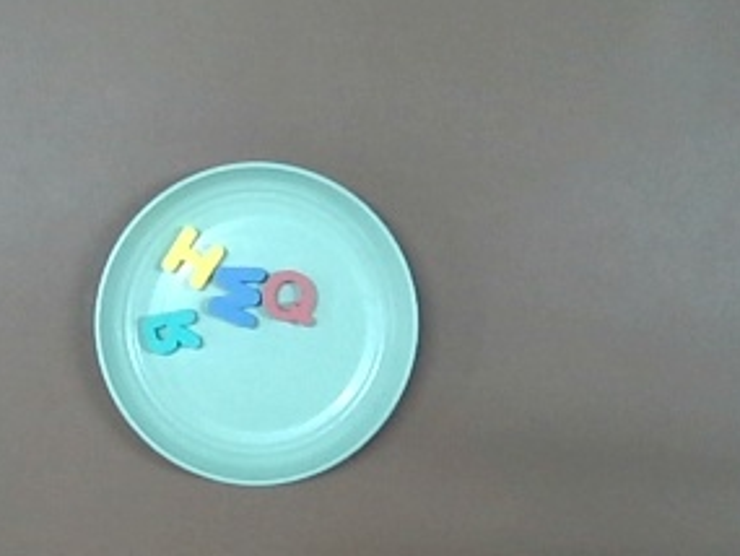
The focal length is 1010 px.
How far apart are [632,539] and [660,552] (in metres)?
0.022

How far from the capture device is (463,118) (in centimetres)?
66.1

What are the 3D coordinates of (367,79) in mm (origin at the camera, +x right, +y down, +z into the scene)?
(-4, -123, 654)

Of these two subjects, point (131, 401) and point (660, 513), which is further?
point (660, 513)

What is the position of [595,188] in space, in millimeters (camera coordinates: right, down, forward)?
(141, -54, 671)

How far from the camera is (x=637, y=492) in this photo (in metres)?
0.676

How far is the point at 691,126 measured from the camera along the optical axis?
0.678 metres

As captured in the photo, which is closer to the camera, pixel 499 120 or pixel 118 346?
pixel 118 346

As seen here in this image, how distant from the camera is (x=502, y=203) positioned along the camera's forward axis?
0.664 m

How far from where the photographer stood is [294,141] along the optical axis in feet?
2.129

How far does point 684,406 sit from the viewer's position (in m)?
0.679

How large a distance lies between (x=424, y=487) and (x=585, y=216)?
201 millimetres

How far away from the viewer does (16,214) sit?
0.628 metres

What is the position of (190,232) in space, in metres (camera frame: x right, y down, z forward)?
(-0.113, -0.028, 0.633)

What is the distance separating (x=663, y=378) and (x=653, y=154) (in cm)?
14.2

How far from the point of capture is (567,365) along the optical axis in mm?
670

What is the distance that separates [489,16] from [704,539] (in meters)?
0.366

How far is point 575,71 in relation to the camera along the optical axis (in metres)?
0.670

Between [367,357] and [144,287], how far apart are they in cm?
14.8

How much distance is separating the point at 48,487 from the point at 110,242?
0.165m

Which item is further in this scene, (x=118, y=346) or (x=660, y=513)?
(x=660, y=513)
